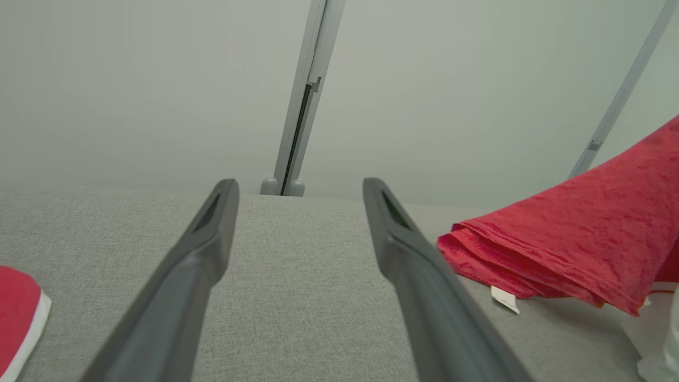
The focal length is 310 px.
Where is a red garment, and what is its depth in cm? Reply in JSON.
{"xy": [576, 241], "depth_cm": 32.8}
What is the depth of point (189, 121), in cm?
65.3
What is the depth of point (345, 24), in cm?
66.4
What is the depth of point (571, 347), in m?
0.302
